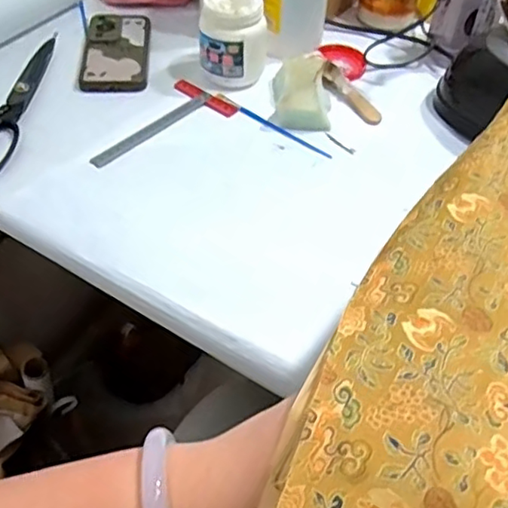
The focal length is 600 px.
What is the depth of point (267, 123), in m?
0.672
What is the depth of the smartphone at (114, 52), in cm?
74.5
